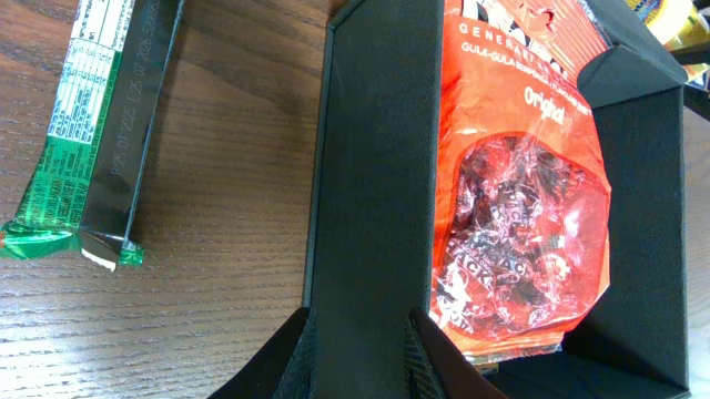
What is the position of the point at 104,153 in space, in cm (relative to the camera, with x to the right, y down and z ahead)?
(-8.3, -1.5, 11.7)

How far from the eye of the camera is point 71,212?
0.113 meters

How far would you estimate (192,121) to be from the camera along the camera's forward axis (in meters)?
0.149

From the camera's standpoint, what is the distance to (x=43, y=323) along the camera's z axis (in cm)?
12.2

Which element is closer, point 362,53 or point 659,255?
point 362,53

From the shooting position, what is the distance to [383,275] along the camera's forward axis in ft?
0.391

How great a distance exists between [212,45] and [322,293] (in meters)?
0.117

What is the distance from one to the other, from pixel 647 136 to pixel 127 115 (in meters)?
0.276

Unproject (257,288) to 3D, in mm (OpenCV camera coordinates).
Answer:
(-45, 39, 160)

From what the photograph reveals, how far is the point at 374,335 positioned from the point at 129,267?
9.6 centimetres

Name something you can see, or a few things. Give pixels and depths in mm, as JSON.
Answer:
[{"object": "red bag", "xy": [521, 190], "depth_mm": 135}, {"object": "green foil-wrapped bar", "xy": [95, 122], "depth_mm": 115}]

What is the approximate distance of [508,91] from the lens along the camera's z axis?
0.131 m

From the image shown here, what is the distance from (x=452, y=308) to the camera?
12.5 centimetres

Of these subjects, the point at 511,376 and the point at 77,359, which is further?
the point at 511,376

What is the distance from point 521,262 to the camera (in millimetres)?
135

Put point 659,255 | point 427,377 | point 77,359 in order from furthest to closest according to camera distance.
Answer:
1. point 659,255
2. point 77,359
3. point 427,377

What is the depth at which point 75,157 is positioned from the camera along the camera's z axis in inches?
4.45

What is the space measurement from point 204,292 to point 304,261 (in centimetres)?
4.6
